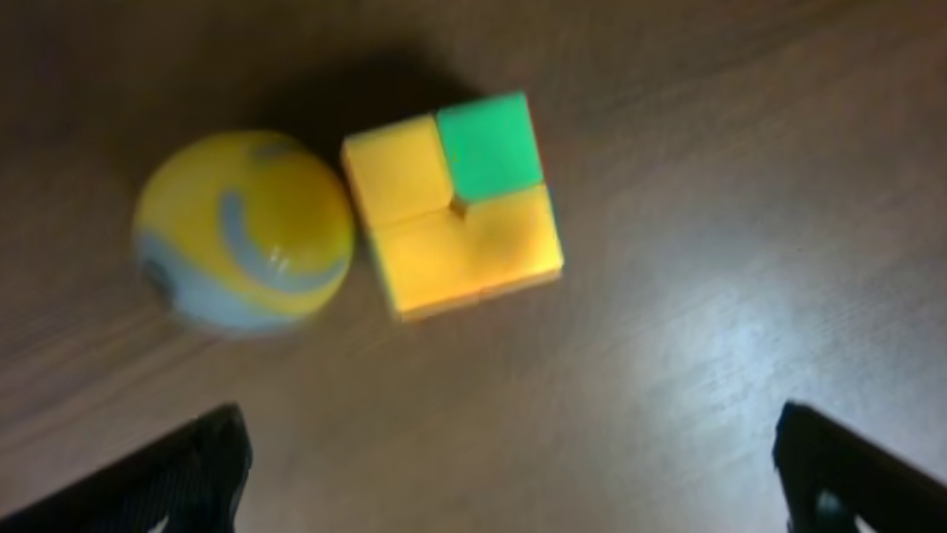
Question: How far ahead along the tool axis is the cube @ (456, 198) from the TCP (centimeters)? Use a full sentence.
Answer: The approach depth from the fingertips to the cube @ (456, 198) is about 5.8 centimeters.

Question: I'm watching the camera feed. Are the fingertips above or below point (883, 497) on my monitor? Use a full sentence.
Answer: The fingertips appear above point (883, 497) in the picture.

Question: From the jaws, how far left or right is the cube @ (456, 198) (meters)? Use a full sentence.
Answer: Lining my fingers up with the cube @ (456, 198) takes a sideways move of 0.011 meters to the left.

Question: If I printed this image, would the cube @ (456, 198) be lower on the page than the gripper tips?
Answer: No.

